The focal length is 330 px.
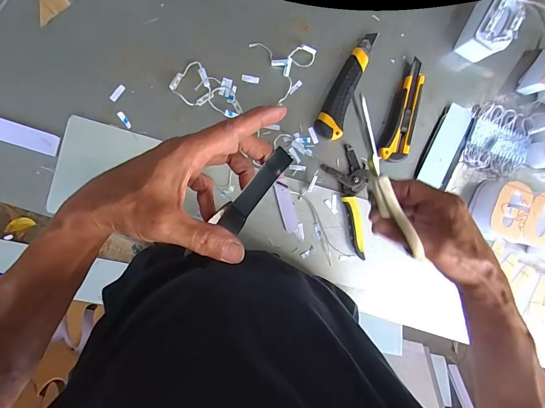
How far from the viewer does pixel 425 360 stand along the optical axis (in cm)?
132.7

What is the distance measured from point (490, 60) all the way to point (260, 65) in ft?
1.22

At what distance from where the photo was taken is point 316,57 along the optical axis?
1.609 ft

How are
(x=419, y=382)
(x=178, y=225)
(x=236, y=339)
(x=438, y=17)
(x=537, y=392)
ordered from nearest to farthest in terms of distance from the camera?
(x=178, y=225)
(x=236, y=339)
(x=537, y=392)
(x=438, y=17)
(x=419, y=382)

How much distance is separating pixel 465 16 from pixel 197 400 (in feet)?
2.05

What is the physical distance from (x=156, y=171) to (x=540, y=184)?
1.985 ft

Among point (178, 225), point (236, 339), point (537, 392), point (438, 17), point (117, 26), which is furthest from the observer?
point (438, 17)

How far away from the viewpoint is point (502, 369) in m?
0.32

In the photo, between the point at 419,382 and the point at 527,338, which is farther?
the point at 419,382

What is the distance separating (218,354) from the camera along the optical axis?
0.845ft

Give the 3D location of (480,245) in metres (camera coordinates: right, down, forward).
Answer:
(0.202, 0.040, 0.321)

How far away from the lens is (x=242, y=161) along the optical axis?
1.004 feet

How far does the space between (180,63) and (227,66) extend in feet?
0.22

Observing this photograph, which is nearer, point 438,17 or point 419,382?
point 438,17

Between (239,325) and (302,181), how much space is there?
270 millimetres

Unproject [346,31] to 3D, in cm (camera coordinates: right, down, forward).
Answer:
(11.1, -26.0, 49.7)

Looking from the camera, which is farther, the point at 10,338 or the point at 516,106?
the point at 516,106

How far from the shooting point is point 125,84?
18.27 inches

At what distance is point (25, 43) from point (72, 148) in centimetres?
15.1

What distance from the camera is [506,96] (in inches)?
21.10

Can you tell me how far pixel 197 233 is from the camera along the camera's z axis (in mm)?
239

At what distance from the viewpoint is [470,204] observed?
54.1 centimetres

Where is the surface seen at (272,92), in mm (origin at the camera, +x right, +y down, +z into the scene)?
(0, -165, 487)
